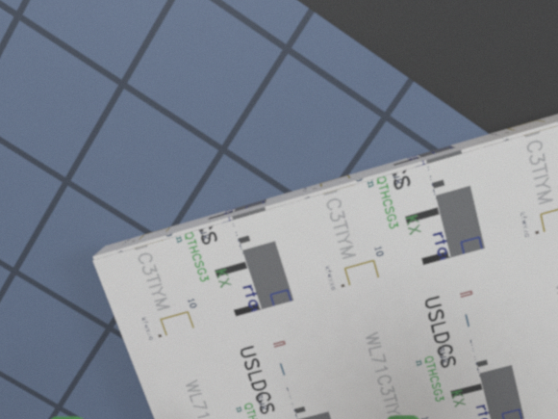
Q: At what distance from the camera does the spot at pixel (275, 309) appear?
A: That's 172mm.
Q: At what distance from the camera does the book at pixel (375, 300) appear?
A: That's 171mm.
Q: At what distance from the camera does the spot at pixel (4, 113) appear?
A: That's 174mm.
